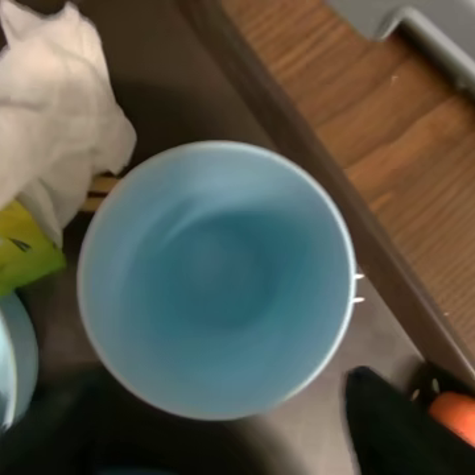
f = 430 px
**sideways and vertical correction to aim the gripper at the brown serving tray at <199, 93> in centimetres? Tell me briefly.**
1.2 centimetres left and 4.4 centimetres up, roughly.

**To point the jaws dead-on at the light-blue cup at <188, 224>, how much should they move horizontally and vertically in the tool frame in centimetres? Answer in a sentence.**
Move the gripper 1.3 centimetres left and 0.8 centimetres up.

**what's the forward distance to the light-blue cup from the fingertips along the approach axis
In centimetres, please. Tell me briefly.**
Something like 7.1 centimetres.

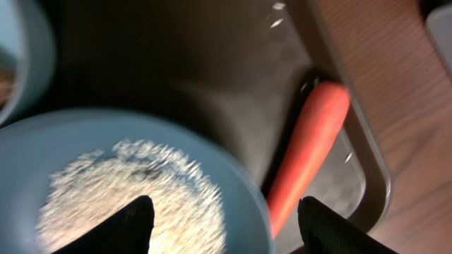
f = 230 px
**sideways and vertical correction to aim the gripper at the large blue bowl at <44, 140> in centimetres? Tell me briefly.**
11.2 centimetres left and 0.3 centimetres up, roughly.

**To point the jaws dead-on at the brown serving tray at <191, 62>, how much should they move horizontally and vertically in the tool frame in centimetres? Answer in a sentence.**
Move the gripper 2.6 centimetres left and 4.2 centimetres up.

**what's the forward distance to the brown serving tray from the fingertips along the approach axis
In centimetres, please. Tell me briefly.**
Something like 9.7 centimetres.

